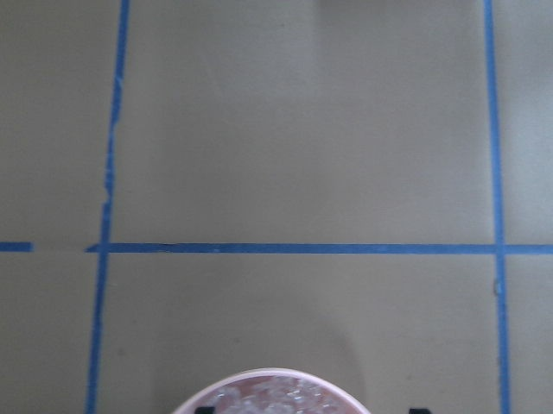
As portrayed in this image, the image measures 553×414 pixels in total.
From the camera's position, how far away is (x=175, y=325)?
1.296 feet

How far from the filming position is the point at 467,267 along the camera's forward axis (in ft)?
1.335

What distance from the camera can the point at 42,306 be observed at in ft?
1.298

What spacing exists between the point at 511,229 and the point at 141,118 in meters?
0.403

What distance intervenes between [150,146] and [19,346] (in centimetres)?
23.6

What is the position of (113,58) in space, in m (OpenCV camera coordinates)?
(-0.177, -0.159, 0.430)

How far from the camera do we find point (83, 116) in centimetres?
42.1

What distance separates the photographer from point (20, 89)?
424 mm

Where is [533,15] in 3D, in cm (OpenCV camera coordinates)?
(28.5, -21.3, 44.3)

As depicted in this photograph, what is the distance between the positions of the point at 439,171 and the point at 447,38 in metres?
0.150

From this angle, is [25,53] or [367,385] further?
[25,53]

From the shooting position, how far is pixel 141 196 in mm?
410

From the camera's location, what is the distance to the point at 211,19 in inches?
17.22

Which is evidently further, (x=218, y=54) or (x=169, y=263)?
(x=218, y=54)

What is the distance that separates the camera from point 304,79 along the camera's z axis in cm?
42.9

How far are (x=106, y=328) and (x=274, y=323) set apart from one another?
165mm

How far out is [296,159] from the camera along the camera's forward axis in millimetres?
418

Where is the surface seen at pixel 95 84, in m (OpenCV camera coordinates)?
(-0.194, -0.129, 0.426)

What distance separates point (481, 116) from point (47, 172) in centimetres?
46.0

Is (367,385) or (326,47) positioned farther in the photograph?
(326,47)

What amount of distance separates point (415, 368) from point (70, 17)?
1.699ft
